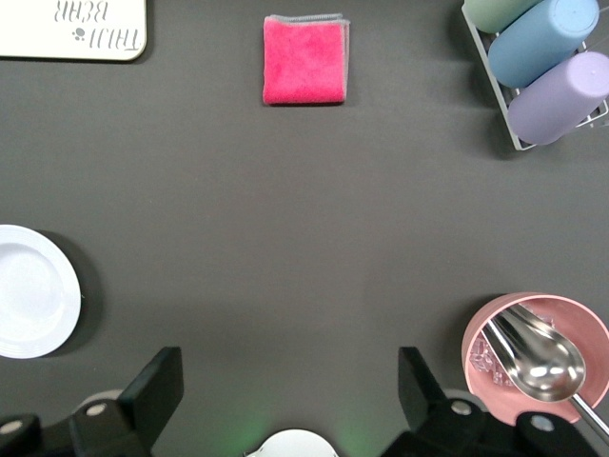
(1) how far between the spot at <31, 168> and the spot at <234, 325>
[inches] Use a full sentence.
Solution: In the real scene, the spot at <31, 168> and the spot at <234, 325> are separated by 16.3 in, point to point.
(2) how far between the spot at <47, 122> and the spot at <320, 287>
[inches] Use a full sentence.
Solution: In the real scene, the spot at <47, 122> and the spot at <320, 287> are separated by 19.8 in, point to point.
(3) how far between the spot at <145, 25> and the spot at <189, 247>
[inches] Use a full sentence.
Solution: In the real scene, the spot at <145, 25> and the spot at <189, 247> are separated by 13.4 in, point to point.
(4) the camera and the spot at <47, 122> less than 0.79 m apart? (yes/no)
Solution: yes
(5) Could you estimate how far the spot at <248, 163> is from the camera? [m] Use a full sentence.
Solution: The distance from the camera to the spot at <248, 163> is 0.564 m.
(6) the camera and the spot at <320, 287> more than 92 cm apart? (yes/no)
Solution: no
